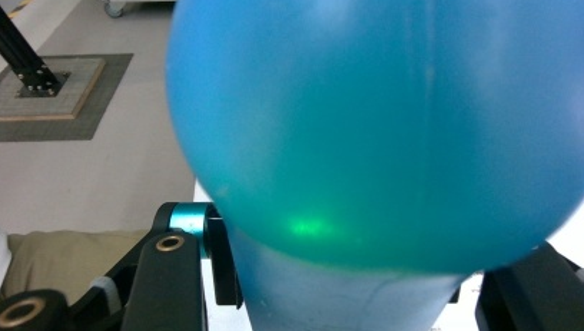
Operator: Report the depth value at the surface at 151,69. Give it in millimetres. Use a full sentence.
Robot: Seen from the camera, the surface at 151,69 lies at a depth of 1594 mm.
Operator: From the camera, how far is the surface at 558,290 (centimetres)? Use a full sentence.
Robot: In camera coordinates, the surface at 558,290 has a depth of 5.8 cm.
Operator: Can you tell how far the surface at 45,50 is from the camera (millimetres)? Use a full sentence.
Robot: From the viewpoint of this photo, the surface at 45,50 is 1679 mm away.
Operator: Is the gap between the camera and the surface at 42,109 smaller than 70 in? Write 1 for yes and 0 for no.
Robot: 1
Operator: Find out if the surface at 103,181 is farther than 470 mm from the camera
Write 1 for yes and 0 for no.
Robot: 1
